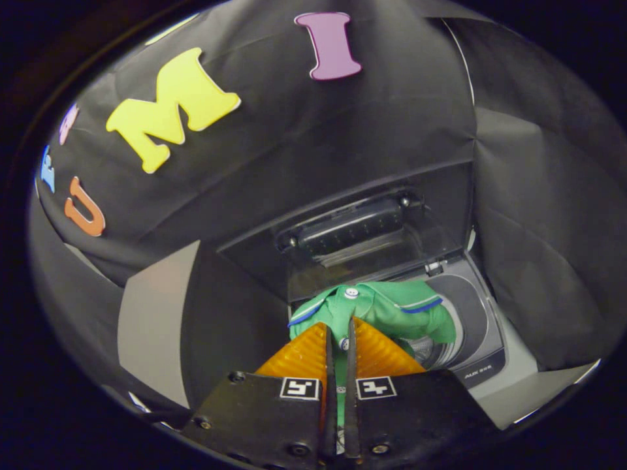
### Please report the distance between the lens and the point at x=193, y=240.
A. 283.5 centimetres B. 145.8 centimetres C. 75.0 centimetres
C

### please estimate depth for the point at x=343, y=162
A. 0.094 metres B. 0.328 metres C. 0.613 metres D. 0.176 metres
C

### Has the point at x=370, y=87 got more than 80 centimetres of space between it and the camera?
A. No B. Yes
A

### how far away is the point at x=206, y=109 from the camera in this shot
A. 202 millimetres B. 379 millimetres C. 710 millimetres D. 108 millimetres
B

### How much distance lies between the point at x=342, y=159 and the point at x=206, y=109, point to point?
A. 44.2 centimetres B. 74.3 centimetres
A

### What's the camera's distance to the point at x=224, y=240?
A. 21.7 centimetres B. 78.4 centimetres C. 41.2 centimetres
B

